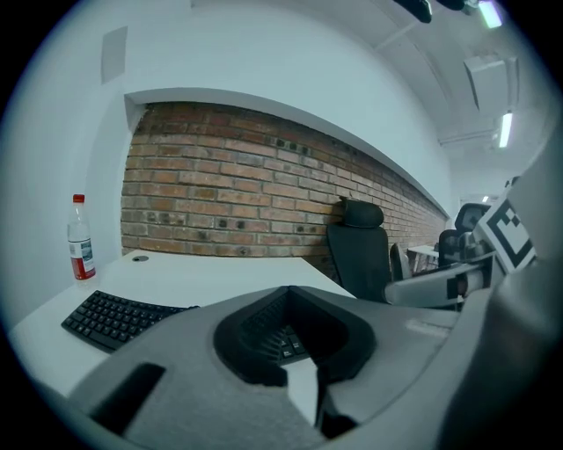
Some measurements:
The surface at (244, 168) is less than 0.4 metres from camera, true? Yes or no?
No
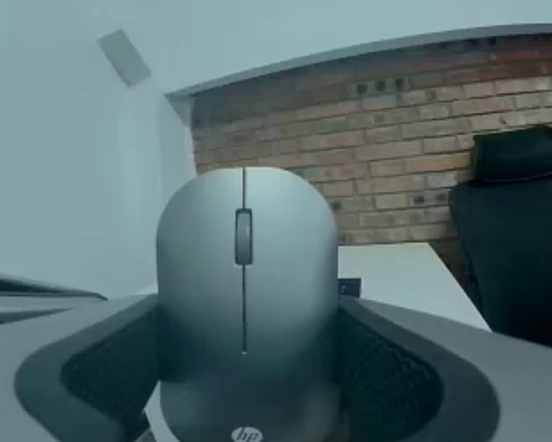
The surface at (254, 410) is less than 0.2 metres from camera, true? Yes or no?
Yes
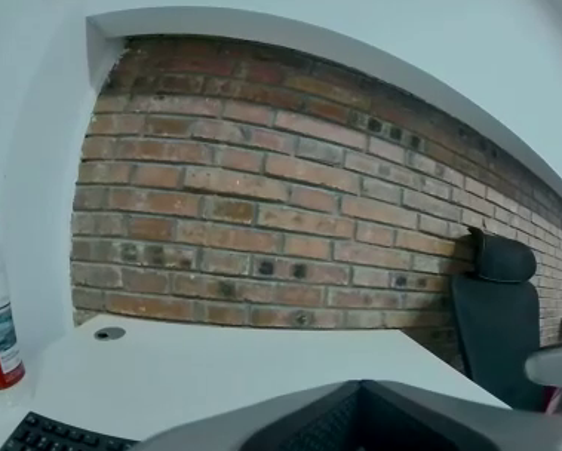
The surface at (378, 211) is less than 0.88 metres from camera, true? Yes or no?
Yes
